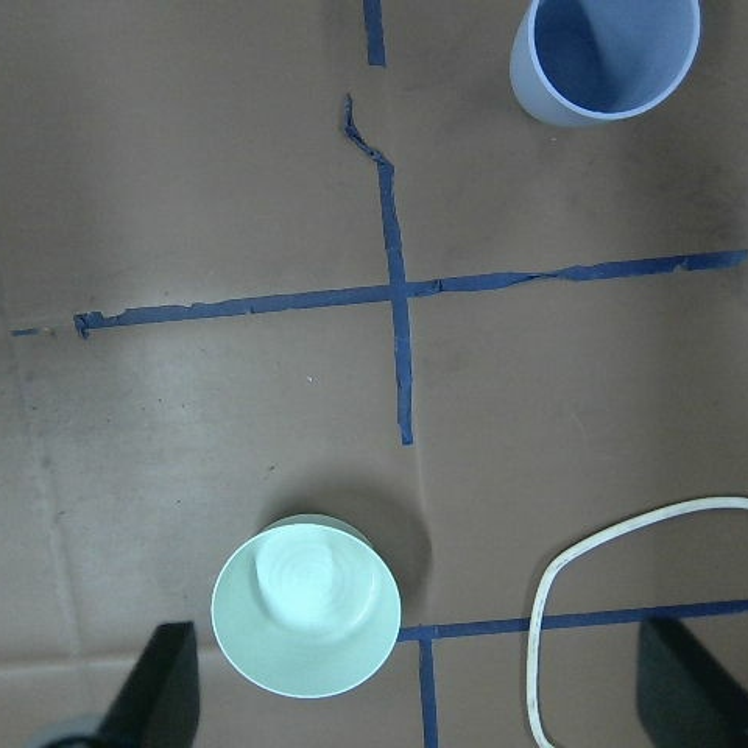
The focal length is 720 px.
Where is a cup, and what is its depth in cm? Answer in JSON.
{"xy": [594, 61], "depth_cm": 42.2}
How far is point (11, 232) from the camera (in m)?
0.449
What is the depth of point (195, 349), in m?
0.462
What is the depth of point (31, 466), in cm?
48.0
